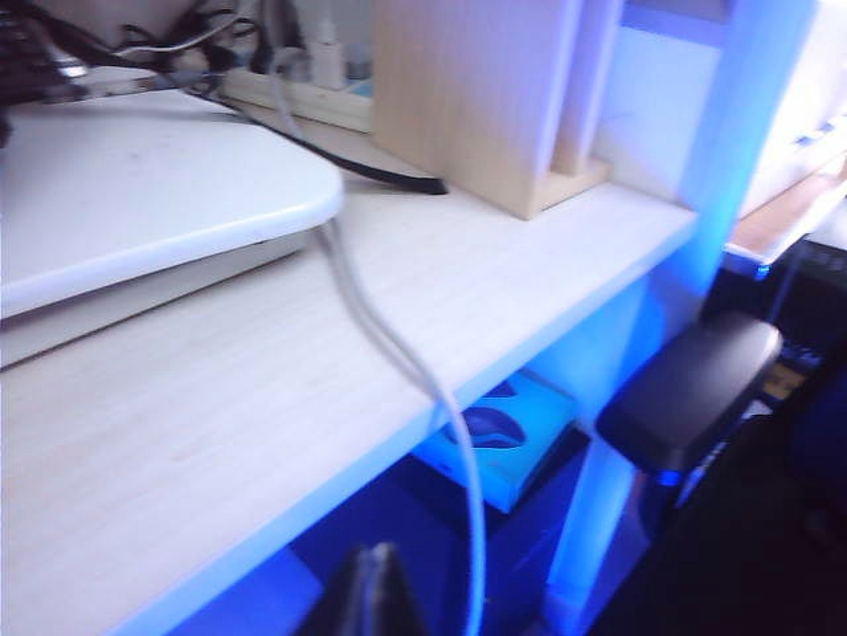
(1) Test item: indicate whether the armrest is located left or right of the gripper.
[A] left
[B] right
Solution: B
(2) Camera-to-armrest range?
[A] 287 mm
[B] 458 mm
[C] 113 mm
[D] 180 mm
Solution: B
